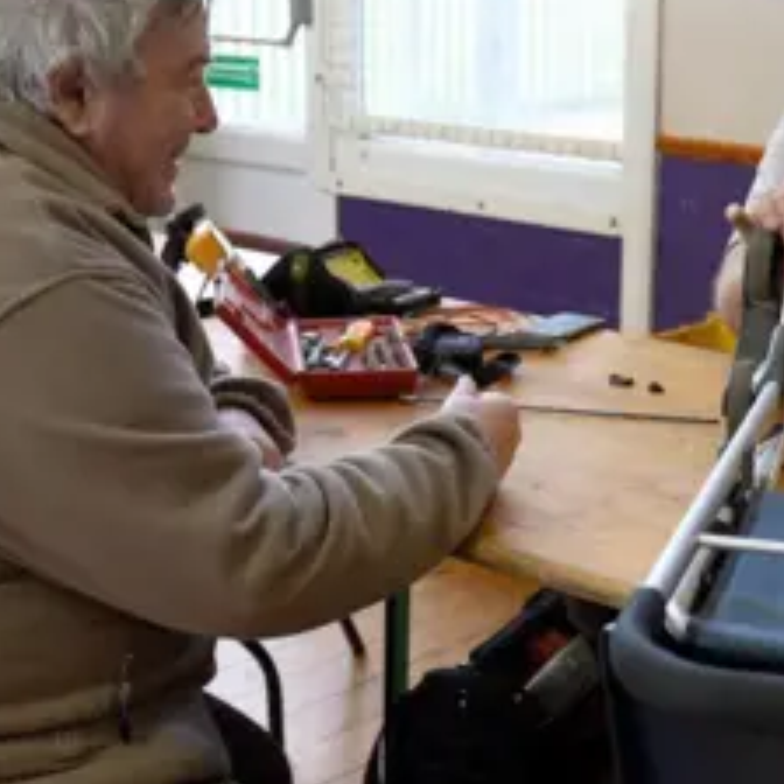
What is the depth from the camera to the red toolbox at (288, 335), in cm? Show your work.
Opposite edges: (214, 308), (418, 386)
Physical span across the view ~ 24.2 cm
Span in the image = sqrt((418 - 214)**2 + (386 - 308)**2) = 218 px
Focal length ~ 1780 px
Distance from the camera = focal length * physical span / span in the image = 1780 * 24.2 / 218 = 197.6 cm
